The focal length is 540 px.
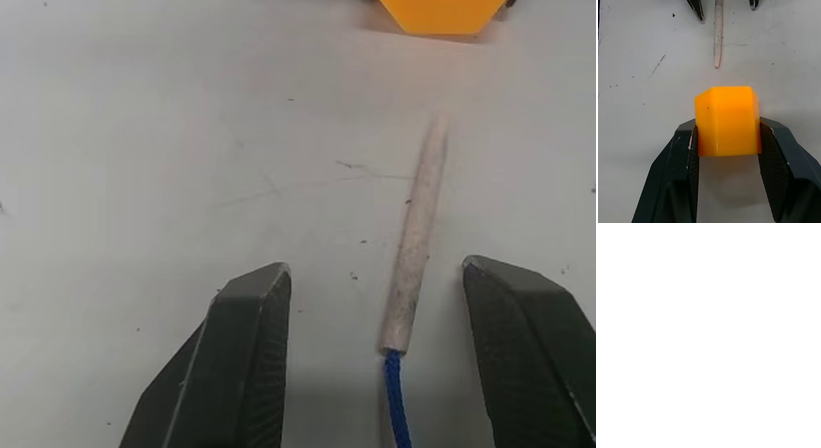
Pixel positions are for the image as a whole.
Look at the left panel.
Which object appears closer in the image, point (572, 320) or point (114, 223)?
point (572, 320)

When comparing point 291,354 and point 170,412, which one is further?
point 291,354

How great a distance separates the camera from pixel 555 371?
61 millimetres

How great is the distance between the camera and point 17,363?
10.3 centimetres

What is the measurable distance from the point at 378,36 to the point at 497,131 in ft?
0.12

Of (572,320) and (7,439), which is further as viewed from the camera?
(7,439)

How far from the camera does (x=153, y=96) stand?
12.5cm

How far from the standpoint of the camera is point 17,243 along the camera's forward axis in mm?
113

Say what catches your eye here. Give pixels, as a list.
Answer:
- lace (396, 401)

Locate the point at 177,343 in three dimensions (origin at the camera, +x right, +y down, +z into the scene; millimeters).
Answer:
(-22, 22, 101)

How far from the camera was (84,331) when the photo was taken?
10.4 centimetres

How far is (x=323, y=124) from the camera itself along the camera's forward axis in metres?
0.12

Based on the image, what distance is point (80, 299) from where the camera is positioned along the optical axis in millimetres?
106

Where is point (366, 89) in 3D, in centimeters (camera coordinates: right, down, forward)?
(1.6, -3.1, 12.1)

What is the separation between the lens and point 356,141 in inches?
4.56

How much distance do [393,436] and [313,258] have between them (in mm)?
36

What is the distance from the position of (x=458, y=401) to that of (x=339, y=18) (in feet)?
0.30
